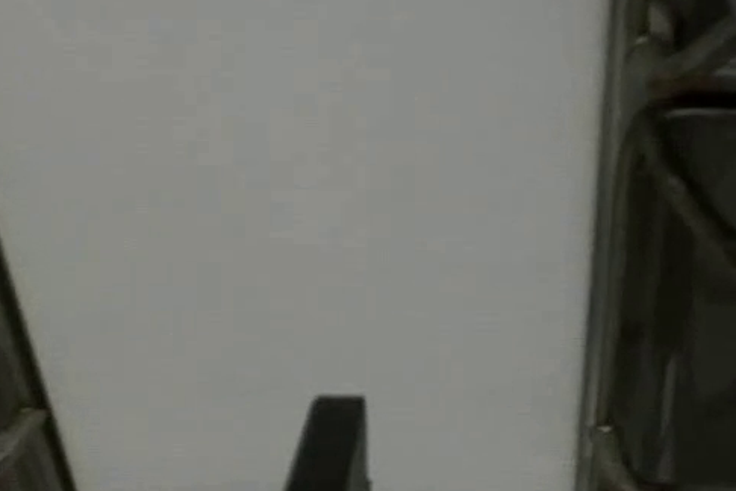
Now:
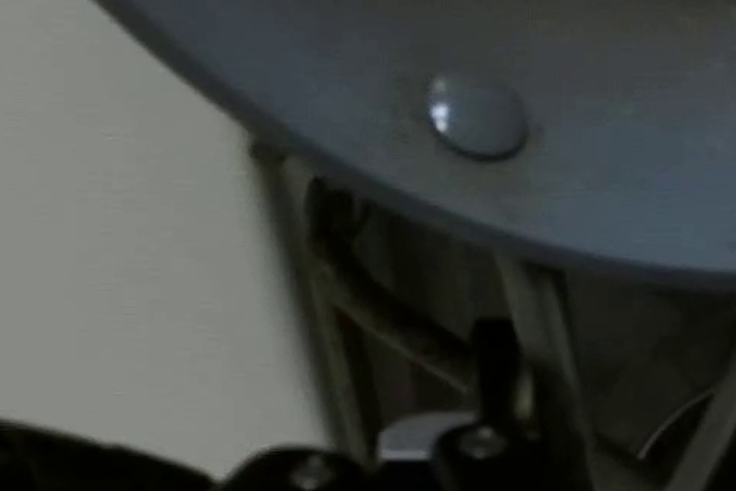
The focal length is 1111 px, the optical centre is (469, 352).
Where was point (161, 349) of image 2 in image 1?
[461, 215]
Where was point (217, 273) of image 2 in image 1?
[528, 160]
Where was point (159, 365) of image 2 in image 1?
[455, 229]
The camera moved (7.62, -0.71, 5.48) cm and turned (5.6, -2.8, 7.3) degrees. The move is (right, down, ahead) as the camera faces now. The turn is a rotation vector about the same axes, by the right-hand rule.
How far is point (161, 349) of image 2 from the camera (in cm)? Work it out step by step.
In image 1: (461, 215)
Lens distortion: small
Corrected for the turn = (461, 215) rotated by (-5.6, 2.8, -7.3) degrees = (505, 323)
Disparity in x = 505 - 161 = 344 px
Pixels from centre = 505 - 469 = 36 px
Depth = (focal length * move right - pixels from centre * move ahead) / disparity = (1111 * 7.62 - 36 * 5.48) / 344 = (8465.82 - 197.28) / 344 = 8268.54 / 344 = 24.0 cm
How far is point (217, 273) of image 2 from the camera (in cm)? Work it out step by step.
In image 1: (528, 160)
Lens distortion: small
Corrected for the turn = (528, 160) rotated by (-5.6, 2.8, -7.3) degrees = (564, 260)
Disparity in x = 564 - 217 = 347 px
Pixels from centre = 564 - 469 = 95 px
Depth = (focal length * move right - pixels from centre * move ahead) / disparity = (1111 * 7.62 - 95 * 5.48) / 347 = (8465.82 - 520.6) / 347 = 7945.22 / 347 = 22.9 cm
